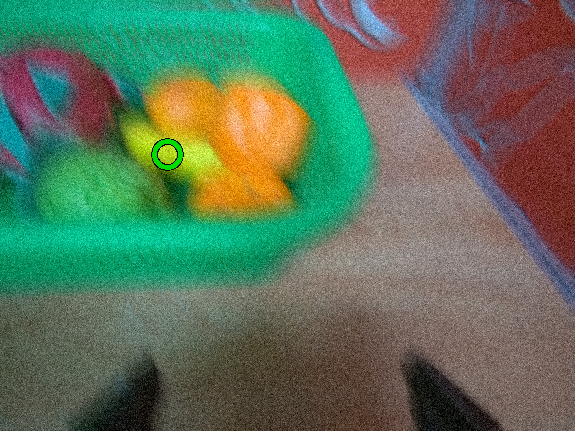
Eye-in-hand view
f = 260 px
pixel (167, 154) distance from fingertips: 19.5 centimetres
